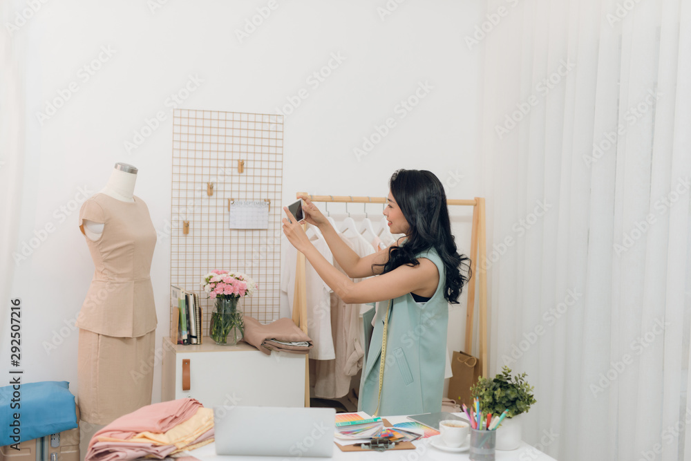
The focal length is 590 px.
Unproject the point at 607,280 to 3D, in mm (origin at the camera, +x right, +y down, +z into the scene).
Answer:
(1173, 223, 2637)

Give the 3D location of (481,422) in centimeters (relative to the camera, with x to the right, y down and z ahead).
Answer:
(35, 50, 152)

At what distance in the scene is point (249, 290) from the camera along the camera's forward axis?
3.02 m

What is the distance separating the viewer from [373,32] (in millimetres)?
3639

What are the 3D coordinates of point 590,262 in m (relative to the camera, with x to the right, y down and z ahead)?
(1.12, 0.15, 2.68)

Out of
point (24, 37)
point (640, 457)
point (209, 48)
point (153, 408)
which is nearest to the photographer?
point (153, 408)

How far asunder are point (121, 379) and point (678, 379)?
92.6 inches

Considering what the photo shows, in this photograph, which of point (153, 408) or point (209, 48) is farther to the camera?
point (209, 48)

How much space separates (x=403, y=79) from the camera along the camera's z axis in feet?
12.1

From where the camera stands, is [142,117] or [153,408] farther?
[142,117]

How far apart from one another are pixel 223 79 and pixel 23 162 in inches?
46.1

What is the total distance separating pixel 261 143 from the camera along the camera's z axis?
11.3 feet

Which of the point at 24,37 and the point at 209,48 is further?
the point at 209,48

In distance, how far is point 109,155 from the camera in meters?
3.19

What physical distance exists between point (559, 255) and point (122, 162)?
235 cm

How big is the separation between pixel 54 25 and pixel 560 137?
270cm

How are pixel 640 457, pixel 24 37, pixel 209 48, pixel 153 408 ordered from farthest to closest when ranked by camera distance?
pixel 209 48, pixel 24 37, pixel 640 457, pixel 153 408

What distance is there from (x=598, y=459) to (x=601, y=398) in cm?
26

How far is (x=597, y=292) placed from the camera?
2.65 m

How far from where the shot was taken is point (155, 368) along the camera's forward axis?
3.31 metres

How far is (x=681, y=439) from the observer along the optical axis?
2254 mm

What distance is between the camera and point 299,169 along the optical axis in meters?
3.51

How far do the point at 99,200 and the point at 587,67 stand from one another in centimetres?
236
